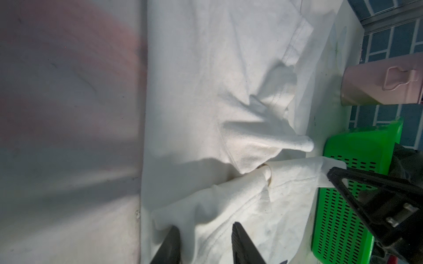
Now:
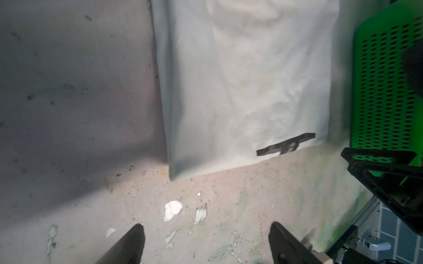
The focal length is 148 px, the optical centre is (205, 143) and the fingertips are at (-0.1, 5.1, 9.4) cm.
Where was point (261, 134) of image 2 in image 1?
out of view
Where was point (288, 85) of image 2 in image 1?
[268, 225]
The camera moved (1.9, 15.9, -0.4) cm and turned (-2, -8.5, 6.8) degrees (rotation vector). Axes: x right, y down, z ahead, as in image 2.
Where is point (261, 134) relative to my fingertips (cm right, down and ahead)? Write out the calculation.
Match in image 1: out of view, so can't triangulate
Depth by eye ≈ 17.6 cm
Right of the camera = (x - centre x) · depth / focal length = (261 - 205) · 17.6 / 148 = 6.7 cm
Down from the camera = (y - centre y) · depth / focal length = (134 - 143) · 17.6 / 148 = -1.1 cm
From the fingertips = (right, down, depth) - fingertips = (6.7, -1.1, 17.6) - (-0.1, 5.1, 9.4) = (6.8, -6.2, 8.2) cm
Between the fingers? no
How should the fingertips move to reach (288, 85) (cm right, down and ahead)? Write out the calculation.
Match in image 1: (268, 225)
Lens distortion: small
Without the rotation = (268, 225) rotated by (2, 8.5, -6.8) degrees = (304, 215)
Disparity in y = 215 - 85 = 130 px
Pixels from centre = 215 - 143 = 72 px
Depth = (focal length · move down - pixels from centre · move ahead) / disparity = (148 · 15.9 - 72 · (-0.4)) / 130 = (2353.2 - (-28.8)) / 130 = 2382 / 130 = 18.3 cm
Right of the camera ≈ 10.2 cm
Down from the camera ≈ -6.8 cm
From the fingertips = (right, down, depth) - fingertips = (10.2, -6.8, 18.3) - (-0.1, 5.1, 9.4) = (10.3, -11.9, 8.9) cm
Between the fingers? no
